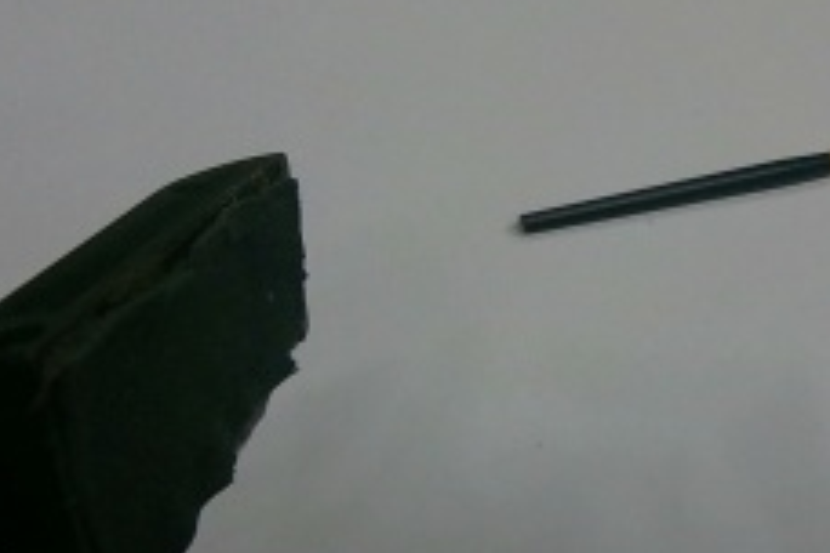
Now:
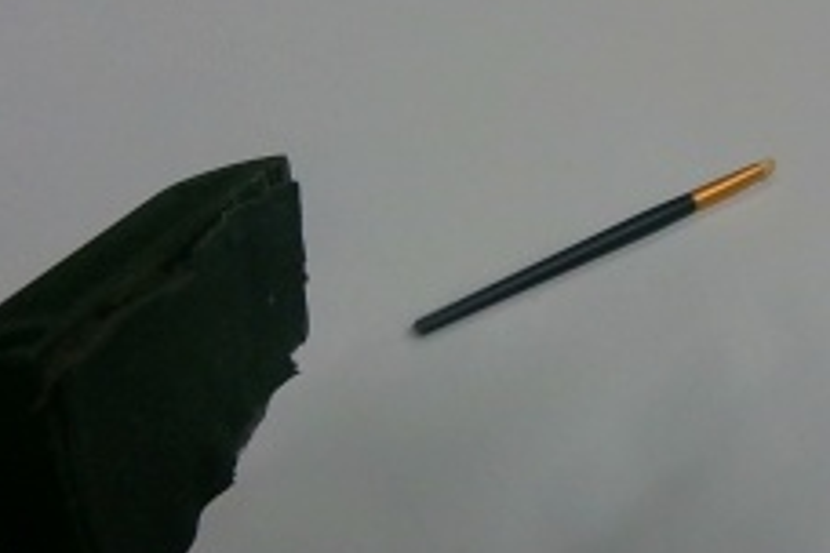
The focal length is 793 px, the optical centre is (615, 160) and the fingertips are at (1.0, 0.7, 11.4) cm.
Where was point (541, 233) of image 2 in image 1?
[663, 167]
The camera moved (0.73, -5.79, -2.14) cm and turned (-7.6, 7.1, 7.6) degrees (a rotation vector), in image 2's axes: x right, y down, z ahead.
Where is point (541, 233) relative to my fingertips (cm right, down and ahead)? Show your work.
Same point in image 1: (663, 167)
Lens distortion: small
Without the rotation = (663, 167) rotated by (7.6, -7.1, -7.6) degrees = (558, 62)
Disparity in y = 62 − 233 = -171 px
Pixels from centre = 62 − 160 = -98 px
Depth = (focal length × move down − pixels from centre × move ahead) ÷ disparity = (793 × (-5.79) − (-98) × (-2.14)) ÷ (-171) = (-4591.47 − 209.72) ÷ (-171) = -4801.19 ÷ (-171) = 28.1 cm
Right of the camera = (x − centre x) × depth ÷ focal length = (541 − 615) × 28.1 ÷ 793 = -2.6 cm
Down from the camera = (y − centre y) × depth ÷ focal length = (233 − 160) × 28.1 ÷ 793 = 2.6 cm
From the fingertips = (right, down, depth) − fingertips = (-2.6, 2.6, 28.1) − (1.0, 0.7, 11.4) = (-3.6, 1.9, 16.7) cm
Is that point where the fingertips would close? no
